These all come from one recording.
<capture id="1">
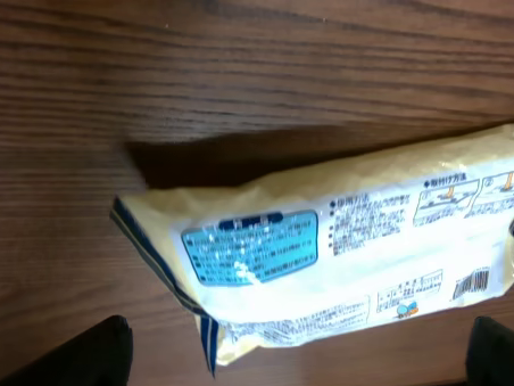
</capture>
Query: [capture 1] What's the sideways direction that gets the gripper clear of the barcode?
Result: Left.
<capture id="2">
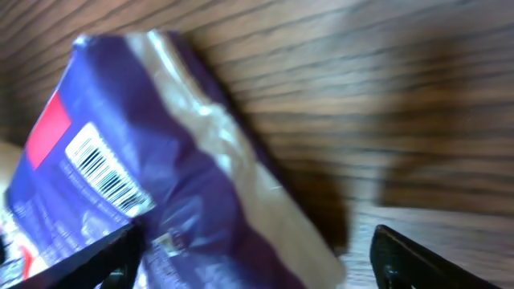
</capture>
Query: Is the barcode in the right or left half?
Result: Left.
